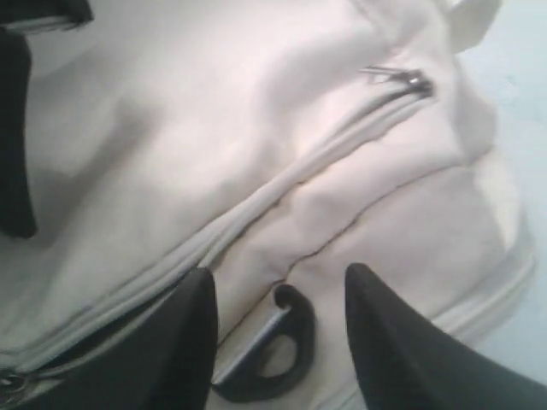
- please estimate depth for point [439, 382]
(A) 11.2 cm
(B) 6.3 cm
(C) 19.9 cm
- B
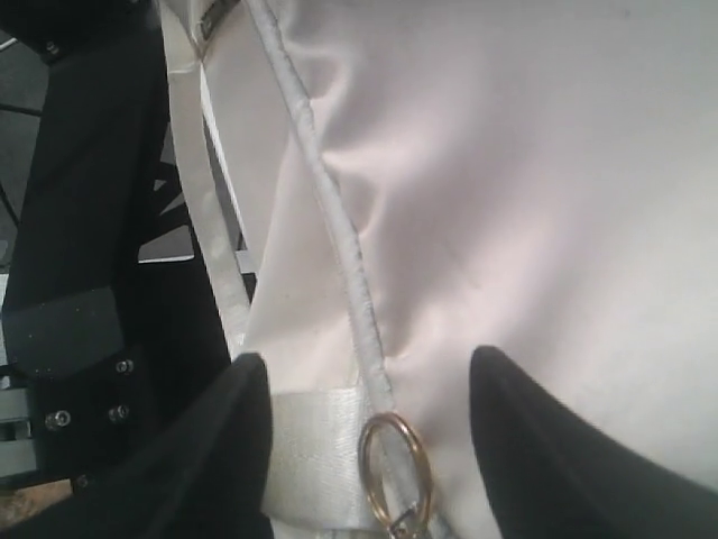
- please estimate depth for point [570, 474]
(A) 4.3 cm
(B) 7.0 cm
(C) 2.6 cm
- B
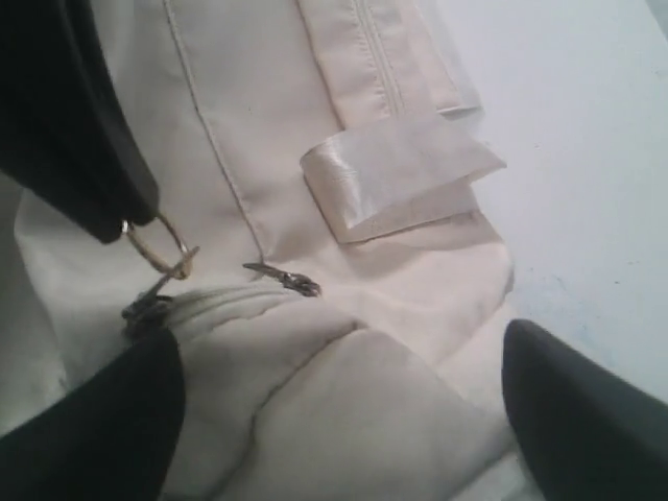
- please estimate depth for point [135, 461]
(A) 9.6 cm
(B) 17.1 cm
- A
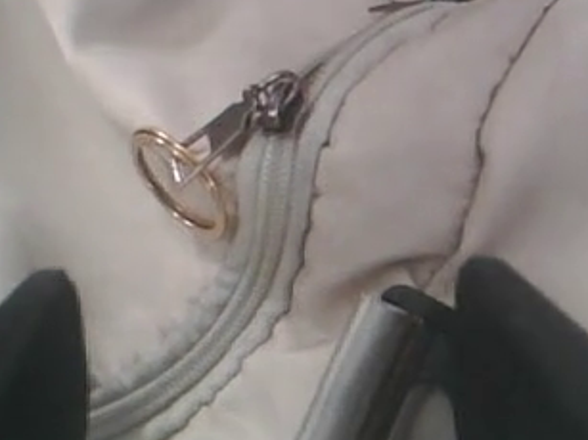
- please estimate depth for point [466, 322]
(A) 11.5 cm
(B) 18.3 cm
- A
